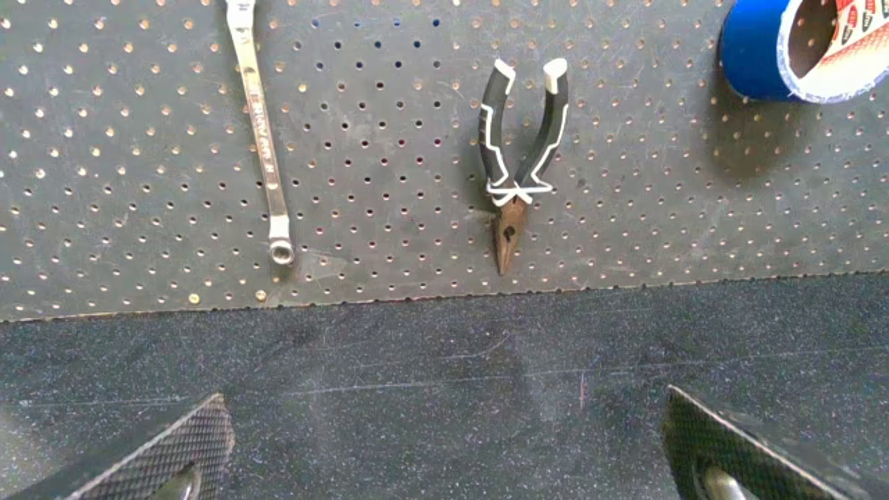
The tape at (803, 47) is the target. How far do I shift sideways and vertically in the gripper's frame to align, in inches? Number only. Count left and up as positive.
-9.4, 2.4
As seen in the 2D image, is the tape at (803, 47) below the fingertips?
No
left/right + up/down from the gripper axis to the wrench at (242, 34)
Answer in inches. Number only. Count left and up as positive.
5.1, 2.8
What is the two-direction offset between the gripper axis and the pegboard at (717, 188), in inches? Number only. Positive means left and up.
-8.3, -1.7
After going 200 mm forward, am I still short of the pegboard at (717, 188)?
Yes
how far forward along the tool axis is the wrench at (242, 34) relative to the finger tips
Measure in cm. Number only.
21.8
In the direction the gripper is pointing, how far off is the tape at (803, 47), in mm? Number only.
289
